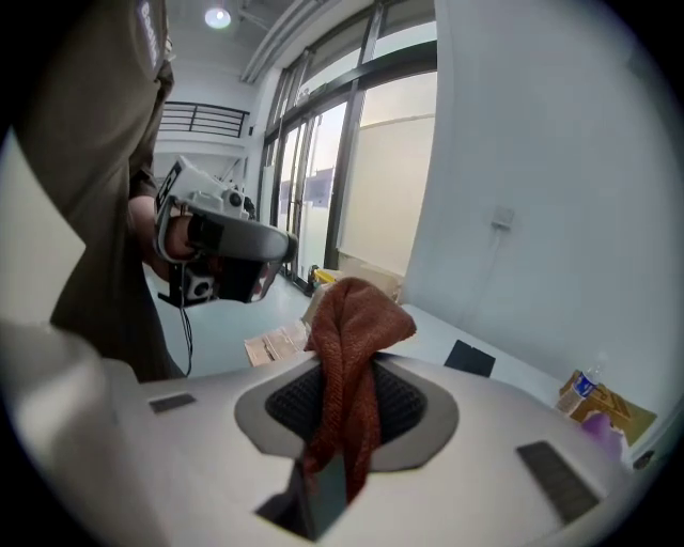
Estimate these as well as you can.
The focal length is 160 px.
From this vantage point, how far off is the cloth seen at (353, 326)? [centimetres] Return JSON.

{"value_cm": 10.3}

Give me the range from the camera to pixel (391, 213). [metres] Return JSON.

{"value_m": 1.155}

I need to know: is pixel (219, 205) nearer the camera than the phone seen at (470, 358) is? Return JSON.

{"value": true}

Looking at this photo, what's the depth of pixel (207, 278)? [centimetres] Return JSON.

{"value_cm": 13.9}

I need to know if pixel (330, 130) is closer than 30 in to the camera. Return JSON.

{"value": false}

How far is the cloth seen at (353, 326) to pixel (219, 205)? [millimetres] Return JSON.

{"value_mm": 189}

